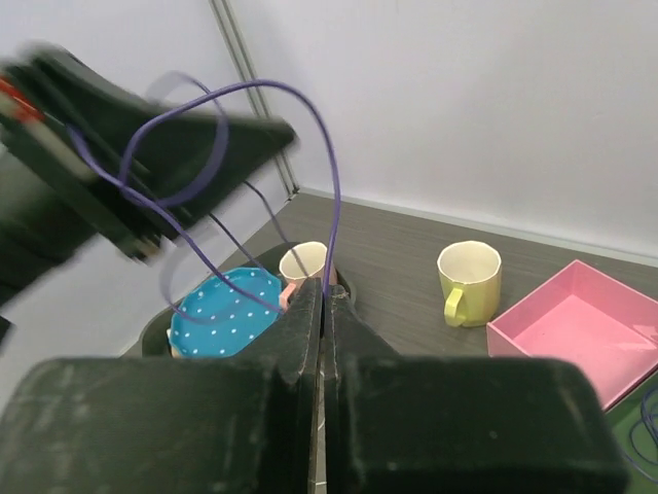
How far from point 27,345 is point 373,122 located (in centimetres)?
74.2

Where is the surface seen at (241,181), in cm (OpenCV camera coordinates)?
(-4.8, -3.5, 21.8)

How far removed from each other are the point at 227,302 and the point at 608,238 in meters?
0.63

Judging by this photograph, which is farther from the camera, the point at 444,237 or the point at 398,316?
the point at 444,237

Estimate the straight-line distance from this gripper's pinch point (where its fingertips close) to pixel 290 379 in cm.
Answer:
10.6

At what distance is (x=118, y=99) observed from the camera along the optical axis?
17.7 cm

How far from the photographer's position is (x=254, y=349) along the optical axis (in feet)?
0.28

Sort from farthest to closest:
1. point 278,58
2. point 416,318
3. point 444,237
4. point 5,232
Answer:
point 278,58, point 444,237, point 416,318, point 5,232

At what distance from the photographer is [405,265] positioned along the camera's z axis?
0.73 meters

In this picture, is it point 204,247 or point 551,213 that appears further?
point 204,247

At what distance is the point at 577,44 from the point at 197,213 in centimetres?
53.6

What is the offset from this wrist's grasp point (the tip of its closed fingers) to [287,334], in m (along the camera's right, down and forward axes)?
(-0.007, 0.003, -0.055)

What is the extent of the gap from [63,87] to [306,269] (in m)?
0.48

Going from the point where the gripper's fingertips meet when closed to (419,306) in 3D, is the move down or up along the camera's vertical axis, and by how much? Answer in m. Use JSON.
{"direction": "down", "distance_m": 0.079}

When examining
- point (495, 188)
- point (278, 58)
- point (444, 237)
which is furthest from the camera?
point (278, 58)

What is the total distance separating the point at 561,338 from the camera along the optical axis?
0.54 metres

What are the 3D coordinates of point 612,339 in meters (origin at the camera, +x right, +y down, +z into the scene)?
(0.367, 0.121, 0.519)

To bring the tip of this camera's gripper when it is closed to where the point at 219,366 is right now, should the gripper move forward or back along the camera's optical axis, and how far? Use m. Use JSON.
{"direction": "back", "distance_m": 0.115}

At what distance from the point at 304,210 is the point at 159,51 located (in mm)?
435

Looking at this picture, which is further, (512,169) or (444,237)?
(444,237)

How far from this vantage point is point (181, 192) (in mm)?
207

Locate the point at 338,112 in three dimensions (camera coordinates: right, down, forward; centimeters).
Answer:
(1.7, -27.3, 82.2)

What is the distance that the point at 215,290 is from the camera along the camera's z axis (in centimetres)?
71.7

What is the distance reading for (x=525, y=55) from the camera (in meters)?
0.55

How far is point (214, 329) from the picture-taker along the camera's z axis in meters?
0.65

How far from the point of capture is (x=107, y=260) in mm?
763

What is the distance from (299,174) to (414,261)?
0.44 m
